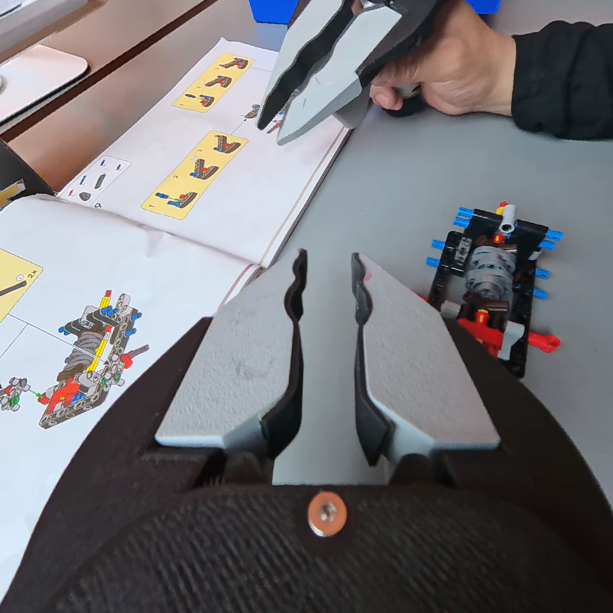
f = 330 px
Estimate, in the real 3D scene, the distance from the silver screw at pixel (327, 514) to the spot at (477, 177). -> Approximately 26.4 centimeters.
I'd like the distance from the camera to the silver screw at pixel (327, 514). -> 5.5 centimeters from the camera.
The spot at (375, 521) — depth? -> It's about 5.1 centimeters away.
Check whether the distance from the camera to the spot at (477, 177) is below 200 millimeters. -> nope
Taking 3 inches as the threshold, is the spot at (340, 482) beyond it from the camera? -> yep
